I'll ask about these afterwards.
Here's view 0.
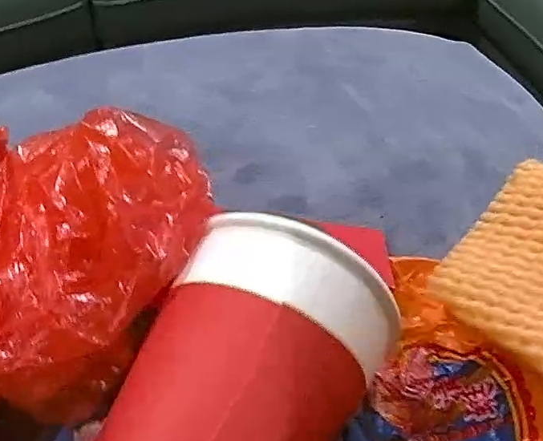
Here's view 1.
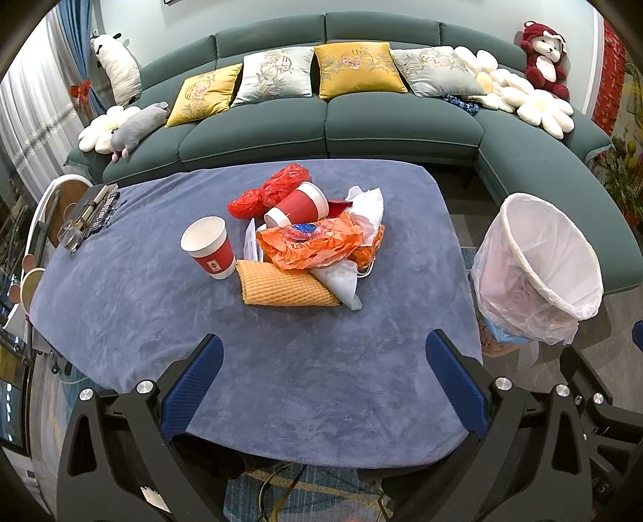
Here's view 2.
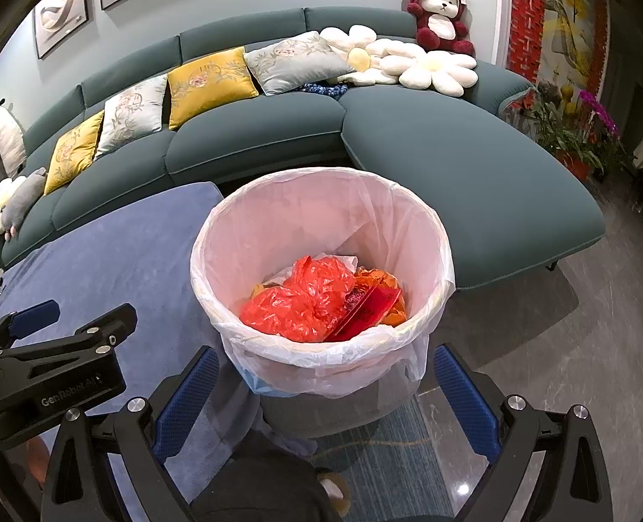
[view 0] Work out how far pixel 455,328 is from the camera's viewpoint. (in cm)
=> 15.3
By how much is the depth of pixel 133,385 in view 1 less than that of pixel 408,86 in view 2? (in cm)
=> 72.7
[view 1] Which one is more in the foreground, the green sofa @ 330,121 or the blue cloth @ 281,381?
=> blue cloth
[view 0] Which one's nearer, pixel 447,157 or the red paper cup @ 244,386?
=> red paper cup @ 244,386
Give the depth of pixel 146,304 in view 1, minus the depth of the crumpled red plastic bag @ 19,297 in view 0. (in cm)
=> 25.3
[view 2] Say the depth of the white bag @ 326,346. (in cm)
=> 16.3
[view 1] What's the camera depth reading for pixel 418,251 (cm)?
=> 38.0
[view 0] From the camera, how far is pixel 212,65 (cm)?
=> 28.4
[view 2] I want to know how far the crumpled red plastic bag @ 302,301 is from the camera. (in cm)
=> 23.4
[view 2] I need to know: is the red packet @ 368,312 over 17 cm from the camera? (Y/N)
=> Y
